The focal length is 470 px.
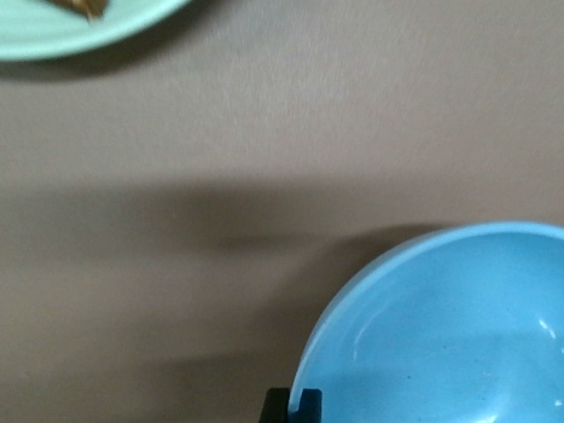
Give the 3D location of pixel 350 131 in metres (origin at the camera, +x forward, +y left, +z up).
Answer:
(0.186, -0.027, 0.032)

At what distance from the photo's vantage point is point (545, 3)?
0.18m

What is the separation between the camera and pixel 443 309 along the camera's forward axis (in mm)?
181

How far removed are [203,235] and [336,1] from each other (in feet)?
0.34

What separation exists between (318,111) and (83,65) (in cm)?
8.7

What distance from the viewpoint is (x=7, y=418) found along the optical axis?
19.7 centimetres

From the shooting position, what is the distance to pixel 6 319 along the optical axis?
0.19m

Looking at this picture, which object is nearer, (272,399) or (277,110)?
(272,399)

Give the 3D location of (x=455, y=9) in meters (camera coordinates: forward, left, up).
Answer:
(0.181, -0.068, 0.079)

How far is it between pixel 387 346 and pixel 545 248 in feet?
0.23

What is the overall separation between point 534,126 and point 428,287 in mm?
82

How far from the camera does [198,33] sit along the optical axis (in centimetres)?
17.8

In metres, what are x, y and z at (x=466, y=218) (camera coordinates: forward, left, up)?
(0.193, -0.079, -0.003)

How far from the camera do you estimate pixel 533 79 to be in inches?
7.32

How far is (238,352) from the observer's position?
0.20m

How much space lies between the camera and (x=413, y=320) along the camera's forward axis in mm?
182

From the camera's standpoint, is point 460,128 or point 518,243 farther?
point 460,128

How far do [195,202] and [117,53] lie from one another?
0.06 meters

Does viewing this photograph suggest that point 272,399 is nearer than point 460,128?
Yes

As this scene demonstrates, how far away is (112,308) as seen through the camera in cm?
19.2

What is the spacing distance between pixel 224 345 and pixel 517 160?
5.75 inches
